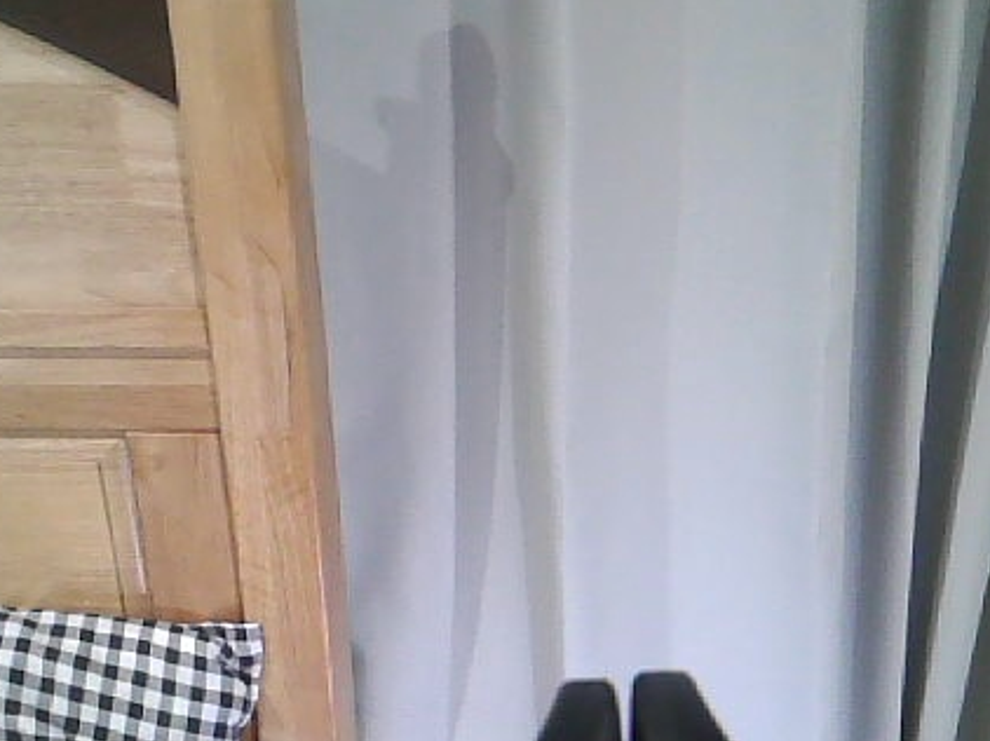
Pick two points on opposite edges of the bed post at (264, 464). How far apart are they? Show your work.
Physical span ≈ 7.3 cm
Opposite edges: (226, 468), (333, 458)
Span in the image = √((333 - 226)² + (468 - 458)²) = 107 px
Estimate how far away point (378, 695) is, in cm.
95.3
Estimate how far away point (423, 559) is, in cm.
94.4
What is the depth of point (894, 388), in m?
0.987
